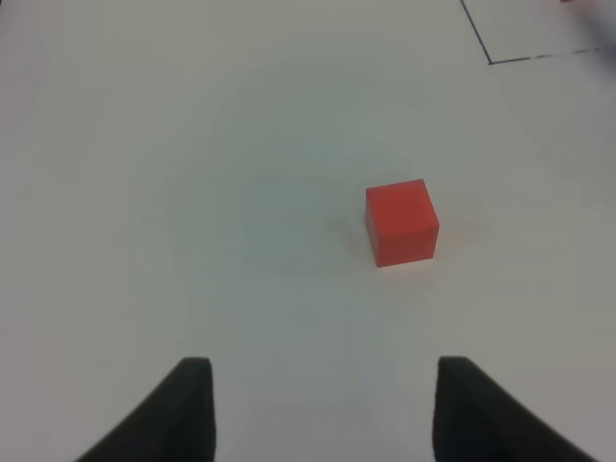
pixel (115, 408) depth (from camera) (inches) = 14
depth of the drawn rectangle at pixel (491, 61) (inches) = 20
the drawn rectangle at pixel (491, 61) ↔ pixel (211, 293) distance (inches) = 12
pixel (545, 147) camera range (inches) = 18
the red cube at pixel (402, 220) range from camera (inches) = 14
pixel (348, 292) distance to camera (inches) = 15
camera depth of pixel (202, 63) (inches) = 21
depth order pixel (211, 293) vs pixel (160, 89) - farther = pixel (160, 89)
